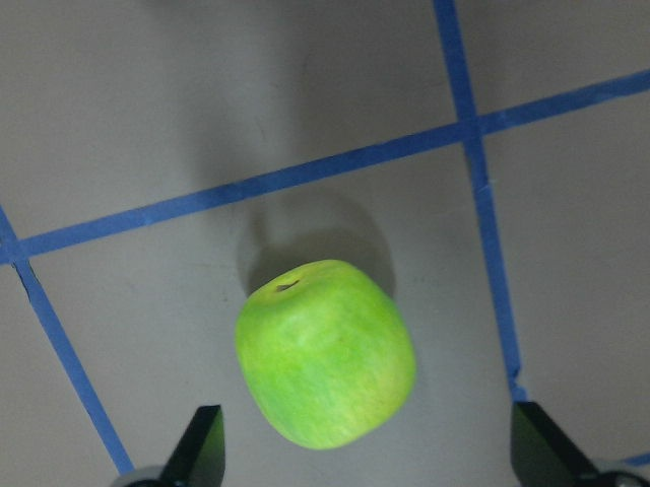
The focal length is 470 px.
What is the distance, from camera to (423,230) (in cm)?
24.7

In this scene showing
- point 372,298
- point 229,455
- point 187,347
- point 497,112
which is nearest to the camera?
point 372,298

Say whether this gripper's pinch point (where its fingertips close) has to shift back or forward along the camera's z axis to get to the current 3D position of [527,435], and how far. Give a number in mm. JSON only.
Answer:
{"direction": "back", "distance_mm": 28}

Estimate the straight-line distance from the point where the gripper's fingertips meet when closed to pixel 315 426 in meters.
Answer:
0.046

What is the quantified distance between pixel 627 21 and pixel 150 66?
0.224m

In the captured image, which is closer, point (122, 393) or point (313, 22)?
point (313, 22)

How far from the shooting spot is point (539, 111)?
231mm

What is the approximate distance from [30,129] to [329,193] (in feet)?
0.471

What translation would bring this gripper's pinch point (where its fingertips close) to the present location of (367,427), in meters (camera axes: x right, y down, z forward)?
(0.004, 0.020, 0.041)

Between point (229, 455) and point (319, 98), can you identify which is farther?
point (229, 455)

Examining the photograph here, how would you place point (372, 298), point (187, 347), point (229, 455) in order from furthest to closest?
point (229, 455)
point (187, 347)
point (372, 298)

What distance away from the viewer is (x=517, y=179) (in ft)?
0.792

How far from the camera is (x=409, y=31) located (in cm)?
21.7

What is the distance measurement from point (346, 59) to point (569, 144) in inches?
4.72

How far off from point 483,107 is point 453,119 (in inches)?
0.62

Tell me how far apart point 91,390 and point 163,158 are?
139 mm

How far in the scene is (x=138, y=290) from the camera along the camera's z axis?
24.7cm

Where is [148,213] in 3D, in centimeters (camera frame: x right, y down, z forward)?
(-8.9, -1.6, 23.5)

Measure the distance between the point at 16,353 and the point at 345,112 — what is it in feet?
0.713

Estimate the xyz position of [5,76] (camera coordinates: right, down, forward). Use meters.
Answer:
(-0.146, -0.076, 0.212)

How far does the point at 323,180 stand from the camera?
0.773 feet

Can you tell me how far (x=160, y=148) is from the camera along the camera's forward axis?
0.226 m

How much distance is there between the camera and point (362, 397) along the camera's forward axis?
19.6cm

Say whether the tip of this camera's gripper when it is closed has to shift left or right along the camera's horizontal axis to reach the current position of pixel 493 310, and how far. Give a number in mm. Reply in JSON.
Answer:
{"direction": "right", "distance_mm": 80}

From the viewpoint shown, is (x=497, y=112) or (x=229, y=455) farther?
(x=229, y=455)

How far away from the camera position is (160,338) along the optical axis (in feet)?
0.838

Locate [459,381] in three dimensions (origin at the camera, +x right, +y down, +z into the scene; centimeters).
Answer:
(7.7, 8.0, 27.7)
